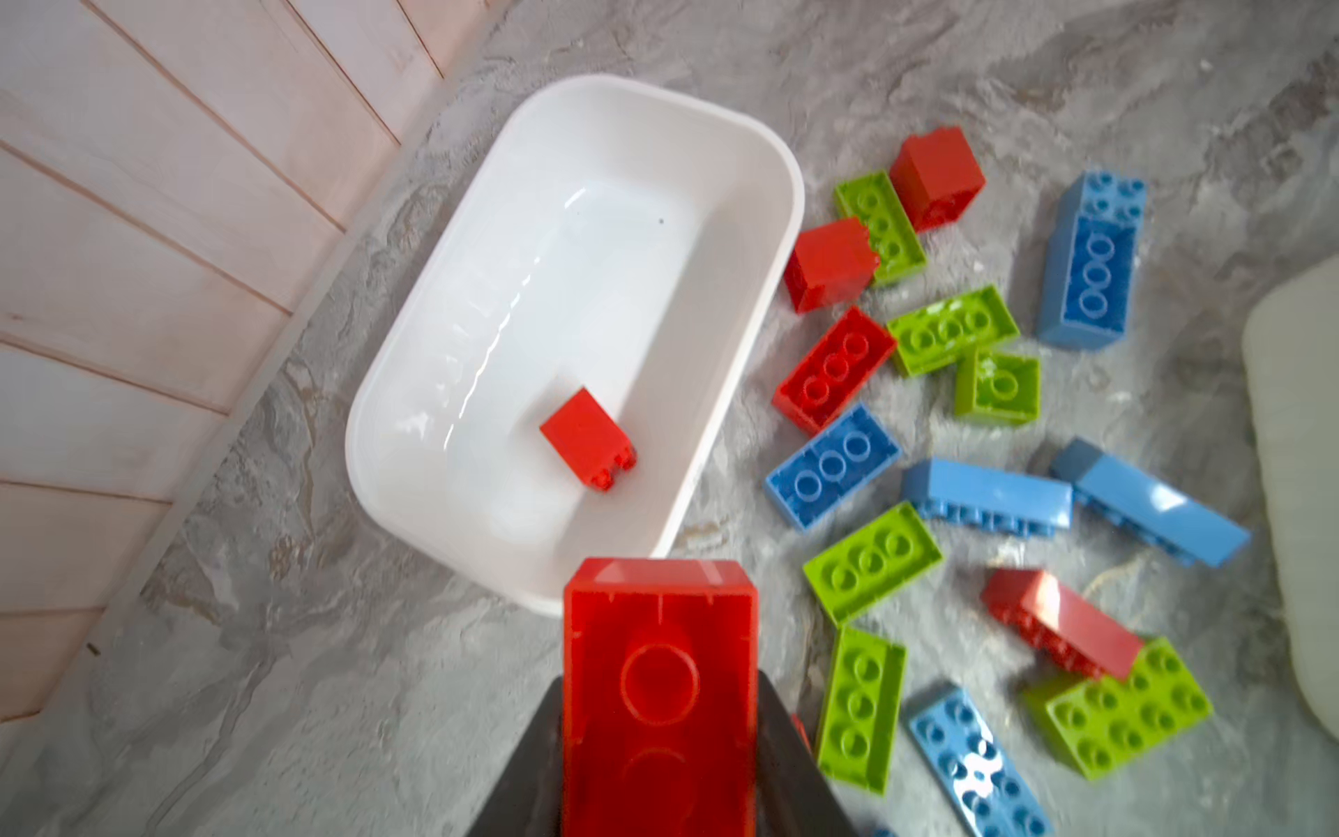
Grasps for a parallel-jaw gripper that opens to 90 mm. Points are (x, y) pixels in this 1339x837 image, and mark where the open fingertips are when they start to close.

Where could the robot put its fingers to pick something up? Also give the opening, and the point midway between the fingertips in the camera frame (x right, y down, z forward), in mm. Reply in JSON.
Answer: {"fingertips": [[1007, 235], [1150, 294]], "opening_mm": 79, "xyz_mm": [242, -90, 267]}

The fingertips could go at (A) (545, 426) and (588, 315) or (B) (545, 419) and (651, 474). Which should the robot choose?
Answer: B

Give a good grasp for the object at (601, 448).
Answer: [[561, 482], [633, 413]]

